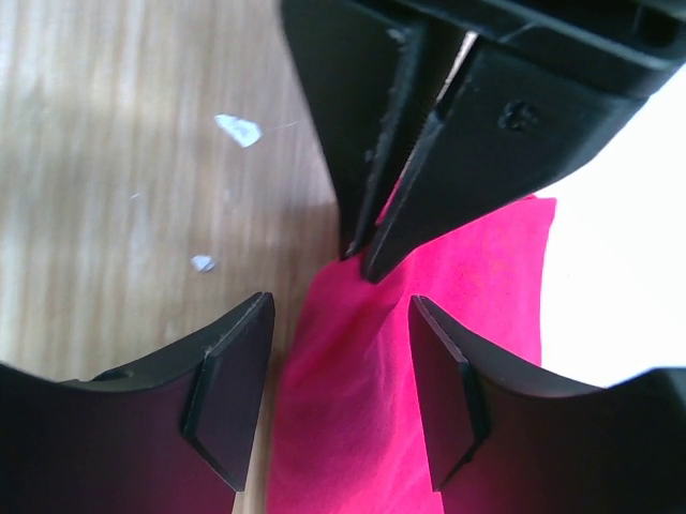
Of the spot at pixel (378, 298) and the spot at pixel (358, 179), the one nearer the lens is the spot at pixel (358, 179).
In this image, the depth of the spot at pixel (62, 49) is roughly 4.3 inches.
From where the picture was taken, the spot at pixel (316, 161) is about 6.6 inches away.
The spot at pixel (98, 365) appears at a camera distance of 4.6 inches.
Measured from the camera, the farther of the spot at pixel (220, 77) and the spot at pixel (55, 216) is the spot at pixel (220, 77).
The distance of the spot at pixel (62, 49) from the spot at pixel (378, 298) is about 4.8 inches.
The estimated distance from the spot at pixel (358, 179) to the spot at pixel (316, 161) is 3.3 inches.
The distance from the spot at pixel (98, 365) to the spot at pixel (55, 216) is 1.7 inches.
